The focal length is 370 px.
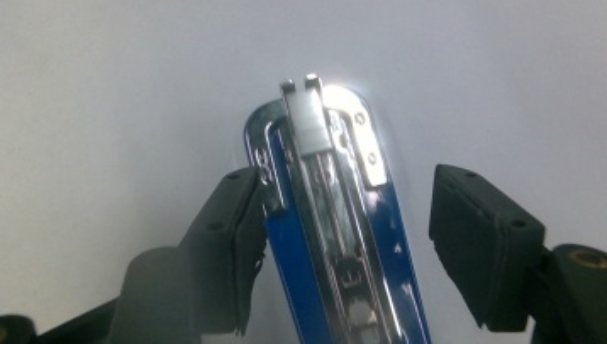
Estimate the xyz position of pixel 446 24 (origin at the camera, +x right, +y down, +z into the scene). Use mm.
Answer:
(68, -70, 172)

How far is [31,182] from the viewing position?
172 mm

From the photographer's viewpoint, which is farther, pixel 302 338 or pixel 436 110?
pixel 436 110

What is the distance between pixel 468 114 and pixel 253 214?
0.397 feet

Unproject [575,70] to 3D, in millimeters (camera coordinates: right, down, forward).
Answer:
(125, -47, 164)

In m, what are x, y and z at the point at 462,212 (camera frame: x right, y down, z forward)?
(0.037, 0.009, 0.084)

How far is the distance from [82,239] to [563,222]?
21.0 cm

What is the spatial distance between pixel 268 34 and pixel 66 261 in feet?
0.453

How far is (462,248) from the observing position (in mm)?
85

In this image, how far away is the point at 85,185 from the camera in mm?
170

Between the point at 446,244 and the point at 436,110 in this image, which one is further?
the point at 436,110

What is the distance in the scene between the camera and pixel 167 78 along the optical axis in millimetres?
177

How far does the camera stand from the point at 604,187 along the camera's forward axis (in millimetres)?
154

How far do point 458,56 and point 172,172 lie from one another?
0.467 ft

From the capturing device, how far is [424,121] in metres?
0.165

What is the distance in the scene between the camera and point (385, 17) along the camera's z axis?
17.5 cm

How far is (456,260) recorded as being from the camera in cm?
8.8

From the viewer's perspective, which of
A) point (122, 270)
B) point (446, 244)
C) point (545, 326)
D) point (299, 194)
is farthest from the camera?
point (122, 270)

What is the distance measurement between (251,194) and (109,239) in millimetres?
109

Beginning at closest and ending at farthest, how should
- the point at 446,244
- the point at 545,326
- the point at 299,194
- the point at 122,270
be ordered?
1. the point at 545,326
2. the point at 446,244
3. the point at 299,194
4. the point at 122,270

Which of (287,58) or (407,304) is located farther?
(287,58)

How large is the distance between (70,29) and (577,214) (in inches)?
9.90

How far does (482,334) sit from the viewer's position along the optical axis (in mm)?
148
